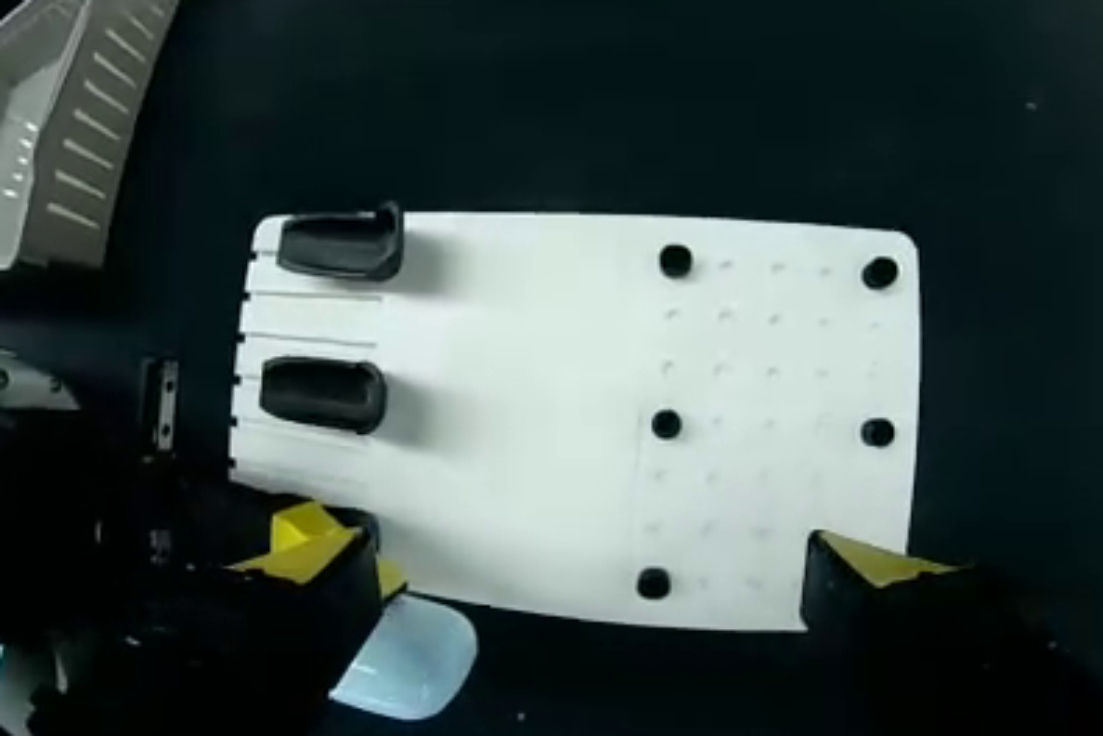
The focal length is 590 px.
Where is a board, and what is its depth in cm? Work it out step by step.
Location: (761, 349)
Endpoints: (564, 618), (582, 214)
Span in pixels = sqrt((582 - 564)^2 + (618 - 214)^2) = 404 px
Real span: about 16.0 cm
Distance from the camera = focal length * real span / span in pixels = 590 * 16.0 / 404 = 23.4 cm
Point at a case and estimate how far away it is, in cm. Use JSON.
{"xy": [408, 664], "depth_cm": 12.3}
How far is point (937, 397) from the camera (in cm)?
20.8
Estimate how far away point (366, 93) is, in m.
0.266
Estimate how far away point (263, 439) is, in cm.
23.7
